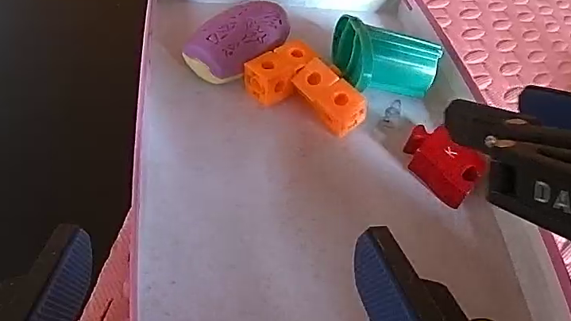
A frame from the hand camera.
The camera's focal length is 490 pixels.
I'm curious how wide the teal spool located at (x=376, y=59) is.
approximately 34 millimeters
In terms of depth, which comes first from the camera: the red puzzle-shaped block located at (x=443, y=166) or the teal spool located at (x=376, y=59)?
the red puzzle-shaped block
